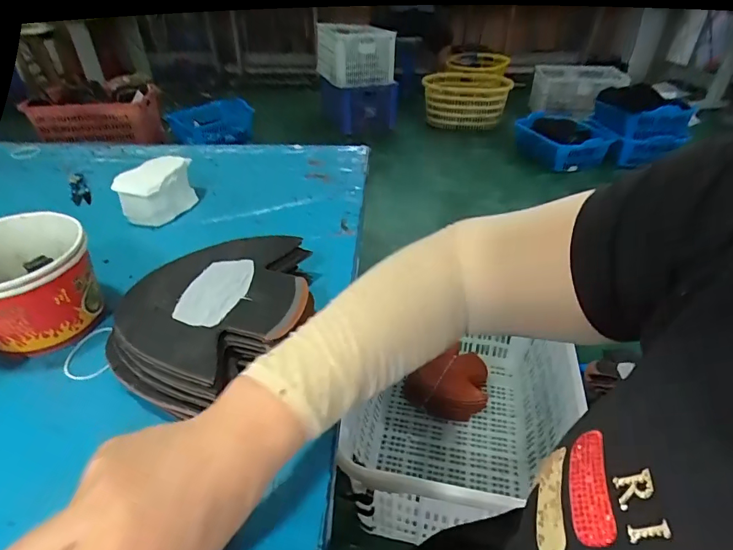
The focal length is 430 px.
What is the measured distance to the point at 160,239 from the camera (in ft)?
1.878

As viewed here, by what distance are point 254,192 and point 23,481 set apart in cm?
45.6

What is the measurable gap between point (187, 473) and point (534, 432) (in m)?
1.102

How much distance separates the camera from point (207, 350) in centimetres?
33.2

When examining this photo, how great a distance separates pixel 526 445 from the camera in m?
1.146

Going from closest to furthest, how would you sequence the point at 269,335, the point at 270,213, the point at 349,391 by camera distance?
the point at 349,391, the point at 269,335, the point at 270,213

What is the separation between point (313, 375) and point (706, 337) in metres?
0.183

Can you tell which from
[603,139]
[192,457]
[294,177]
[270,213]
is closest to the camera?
[192,457]

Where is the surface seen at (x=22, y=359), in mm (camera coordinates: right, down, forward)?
(-313, 77, 395)

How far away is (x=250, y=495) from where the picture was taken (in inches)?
8.34

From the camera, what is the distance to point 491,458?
3.706 feet

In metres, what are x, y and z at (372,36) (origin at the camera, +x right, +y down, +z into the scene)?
(0.033, -1.247, 2.269)

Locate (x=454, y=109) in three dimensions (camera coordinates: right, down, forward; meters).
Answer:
(0.530, -0.995, 2.620)

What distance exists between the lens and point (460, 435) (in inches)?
46.18

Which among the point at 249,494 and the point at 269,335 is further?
the point at 269,335

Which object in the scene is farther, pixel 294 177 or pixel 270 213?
pixel 294 177

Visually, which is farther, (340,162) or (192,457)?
(340,162)

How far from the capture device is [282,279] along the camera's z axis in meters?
0.416

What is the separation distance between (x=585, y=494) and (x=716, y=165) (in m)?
0.154

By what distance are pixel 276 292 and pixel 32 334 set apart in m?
0.213

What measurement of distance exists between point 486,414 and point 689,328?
111.7 cm

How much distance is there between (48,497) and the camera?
0.977 ft

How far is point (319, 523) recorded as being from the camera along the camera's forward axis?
28.1 centimetres
